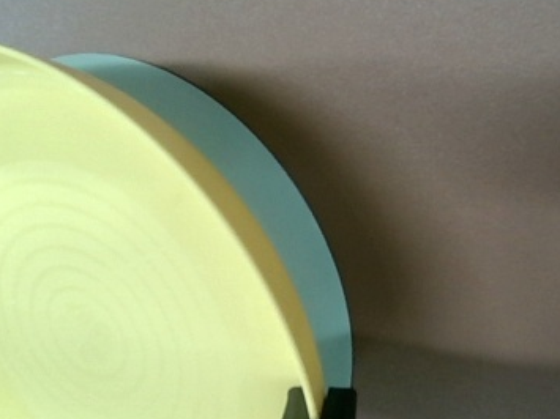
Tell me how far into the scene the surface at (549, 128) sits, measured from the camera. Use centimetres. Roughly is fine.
about 14 centimetres
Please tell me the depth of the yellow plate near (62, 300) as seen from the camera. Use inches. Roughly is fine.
about 8 inches
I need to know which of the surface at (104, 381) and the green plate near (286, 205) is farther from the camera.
the surface at (104, 381)
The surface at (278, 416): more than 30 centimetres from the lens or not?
no
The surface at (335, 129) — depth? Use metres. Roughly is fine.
about 0.17 metres
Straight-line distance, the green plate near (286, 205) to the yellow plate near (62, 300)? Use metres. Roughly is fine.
about 0.08 metres
